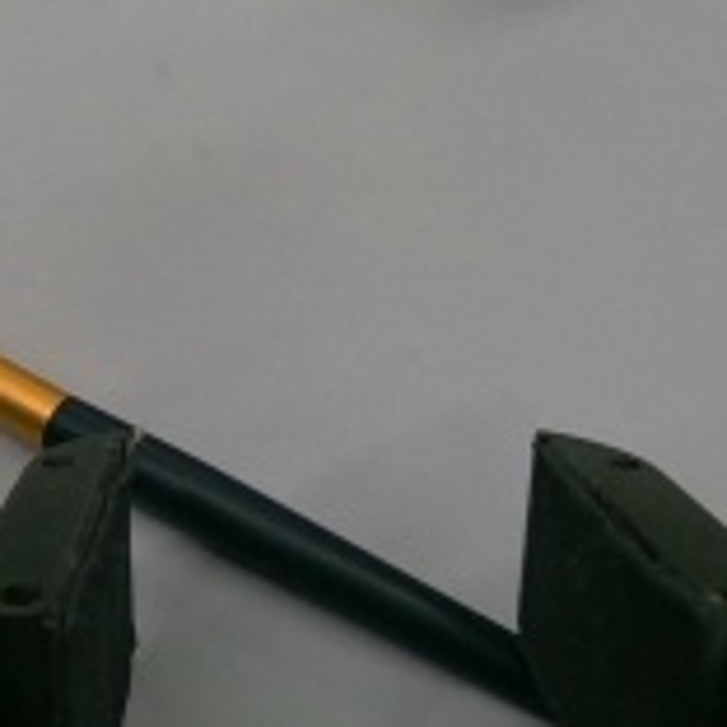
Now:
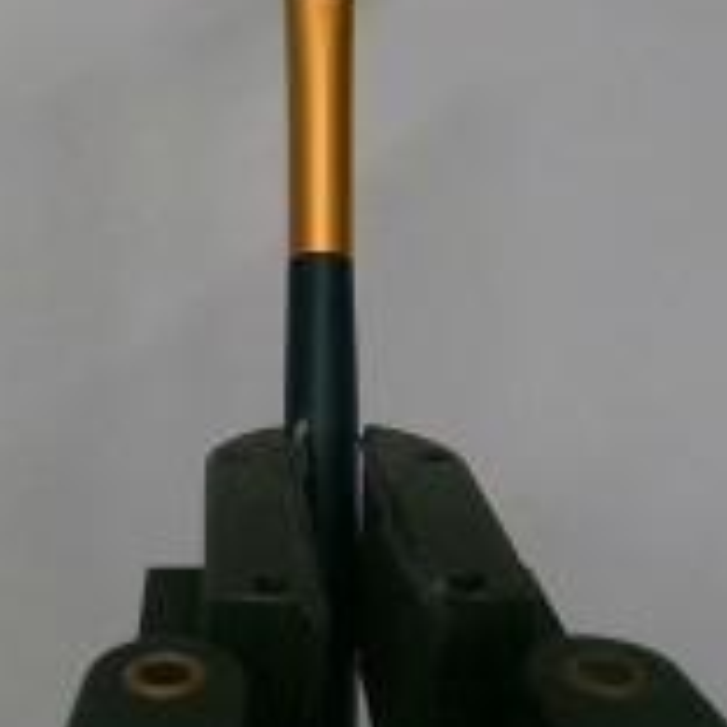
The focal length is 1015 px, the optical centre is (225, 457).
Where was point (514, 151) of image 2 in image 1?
[670, 190]
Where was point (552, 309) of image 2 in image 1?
[678, 366]
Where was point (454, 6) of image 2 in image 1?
[633, 35]
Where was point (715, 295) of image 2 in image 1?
out of view
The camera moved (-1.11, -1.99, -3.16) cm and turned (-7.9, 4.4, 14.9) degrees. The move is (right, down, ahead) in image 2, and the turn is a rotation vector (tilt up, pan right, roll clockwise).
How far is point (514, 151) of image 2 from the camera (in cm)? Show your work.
In image 1: (670, 190)
Lens distortion: small
Without the rotation = (670, 190) rotated by (7.9, -4.4, -14.9) degrees = (499, -56)
Parallax in y = -56 - 151 = -207 px
Pixels from centre = -56 - 457 = -513 px
Depth = (focal length × move down - pixels from centre × move ahead) / parallax = (1015 × (-1.99) - (-513) × (-3.16)) / (-207) = (-2019.85 - 1621.08) / (-207) = -3640.93 / (-207) = 17.6 cm
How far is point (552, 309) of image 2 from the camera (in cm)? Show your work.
In image 1: (678, 366)
Lens distortion: small
Without the rotation = (678, 366) rotated by (7.9, -4.4, -14.9) degrees = (544, 124)
Parallax in y = 124 - 309 = -185 px
Pixels from centre = 124 - 457 = -333 px
Depth = (focal length × move down - pixels from centre × move ahead) / parallax = (1015 × (-1.99) - (-333) × (-3.16)) / (-185) = (-2019.85 - 1052.28) / (-185) = -3072.13 / (-185) = 16.6 cm
